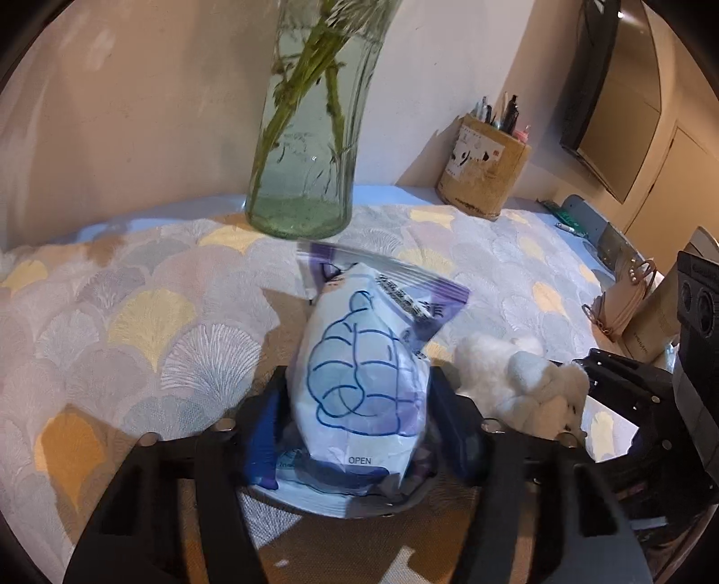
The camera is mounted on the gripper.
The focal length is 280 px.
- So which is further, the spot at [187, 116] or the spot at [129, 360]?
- It's the spot at [187, 116].
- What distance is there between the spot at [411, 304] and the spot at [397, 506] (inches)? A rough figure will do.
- roughly 3 inches
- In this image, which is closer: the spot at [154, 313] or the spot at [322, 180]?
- The nearer one is the spot at [154, 313].
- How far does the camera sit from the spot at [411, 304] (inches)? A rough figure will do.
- The spot at [411, 304] sits about 5 inches away.
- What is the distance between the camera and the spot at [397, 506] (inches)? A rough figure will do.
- The camera is 3 inches from the spot at [397, 506].
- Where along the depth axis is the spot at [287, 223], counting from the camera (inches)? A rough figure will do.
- About 8 inches from the camera.
